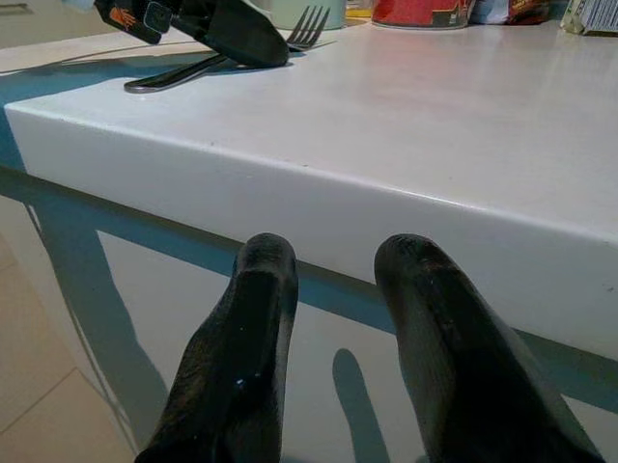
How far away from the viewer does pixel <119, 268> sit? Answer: Roughly 24.4 cm from the viewpoint.
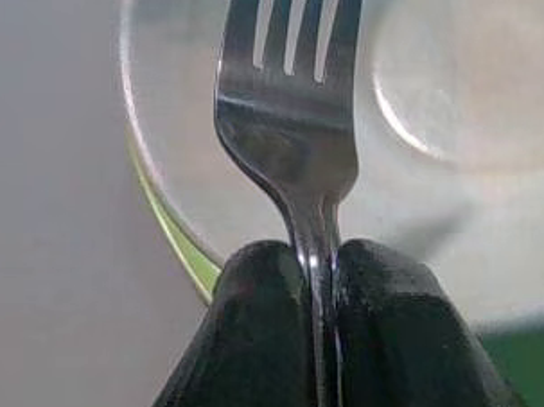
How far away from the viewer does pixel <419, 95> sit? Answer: Roughly 18.6 cm from the viewpoint.
